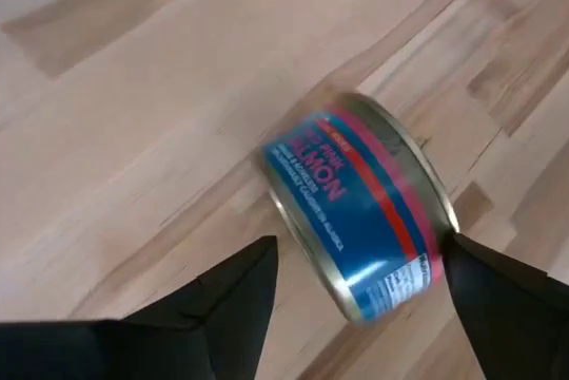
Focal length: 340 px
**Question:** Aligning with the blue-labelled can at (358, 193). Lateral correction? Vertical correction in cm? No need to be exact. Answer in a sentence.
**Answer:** It needs 0 cm to the left and 2 cm up.

